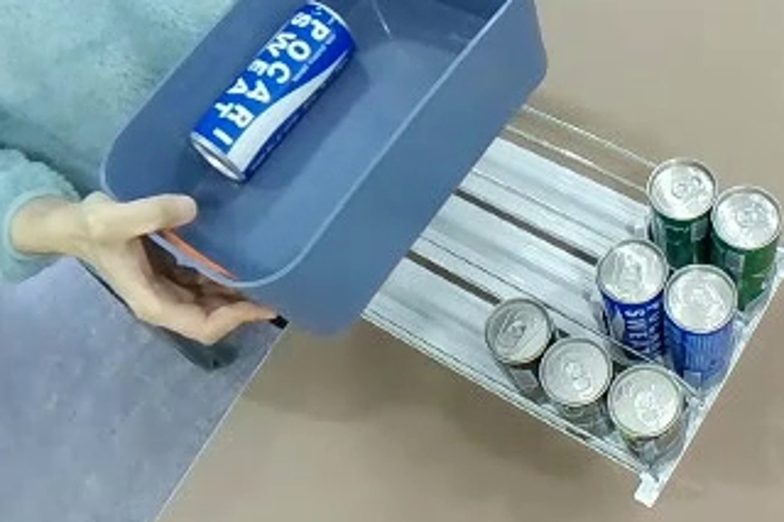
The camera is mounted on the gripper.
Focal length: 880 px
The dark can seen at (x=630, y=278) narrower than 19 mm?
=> No
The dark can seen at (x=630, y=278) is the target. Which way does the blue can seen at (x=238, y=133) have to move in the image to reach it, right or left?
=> right
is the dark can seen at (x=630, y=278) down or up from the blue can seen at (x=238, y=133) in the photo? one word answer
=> down
